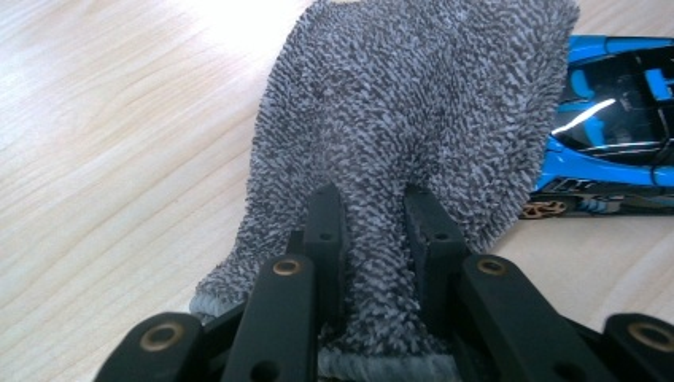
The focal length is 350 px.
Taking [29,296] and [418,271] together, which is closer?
[418,271]

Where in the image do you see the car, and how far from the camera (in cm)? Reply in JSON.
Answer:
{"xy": [611, 120], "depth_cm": 11.2}

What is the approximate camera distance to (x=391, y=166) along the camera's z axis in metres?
0.093

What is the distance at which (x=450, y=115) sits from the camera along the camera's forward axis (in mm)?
100

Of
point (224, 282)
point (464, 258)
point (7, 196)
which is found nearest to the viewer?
point (464, 258)

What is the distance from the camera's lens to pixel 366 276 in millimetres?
82

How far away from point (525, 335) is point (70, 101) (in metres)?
0.202

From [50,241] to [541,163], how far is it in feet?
0.587

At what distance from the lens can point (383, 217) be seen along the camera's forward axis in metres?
0.089

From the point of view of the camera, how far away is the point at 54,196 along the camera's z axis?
145mm

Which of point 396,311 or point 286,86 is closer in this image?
point 396,311

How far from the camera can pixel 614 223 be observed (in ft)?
0.412

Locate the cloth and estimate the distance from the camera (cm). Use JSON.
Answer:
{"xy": [414, 120], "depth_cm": 9.7}

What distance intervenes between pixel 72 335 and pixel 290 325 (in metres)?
0.115

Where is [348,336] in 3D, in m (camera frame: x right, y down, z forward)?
(0.003, 0.033, 0.078)

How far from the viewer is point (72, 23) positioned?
0.602 ft

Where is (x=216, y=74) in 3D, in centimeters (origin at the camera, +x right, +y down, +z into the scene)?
(-5.7, -5.6, 16.4)

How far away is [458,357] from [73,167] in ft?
0.547

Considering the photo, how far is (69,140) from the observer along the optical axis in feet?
0.508
